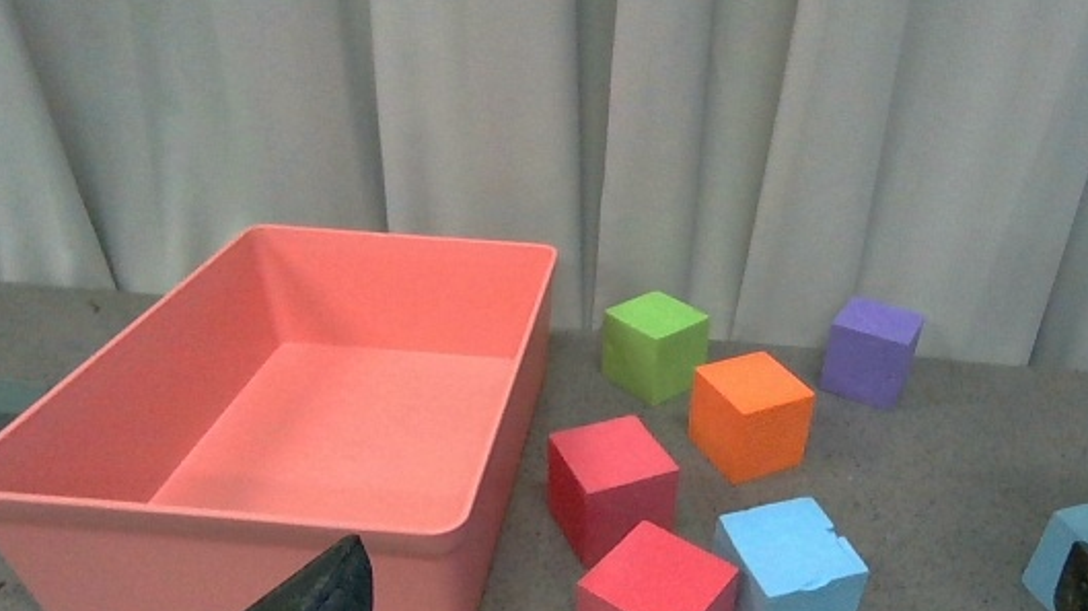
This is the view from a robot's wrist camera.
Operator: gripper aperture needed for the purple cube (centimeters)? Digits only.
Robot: 6.4
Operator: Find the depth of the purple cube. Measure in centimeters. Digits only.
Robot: 62.9
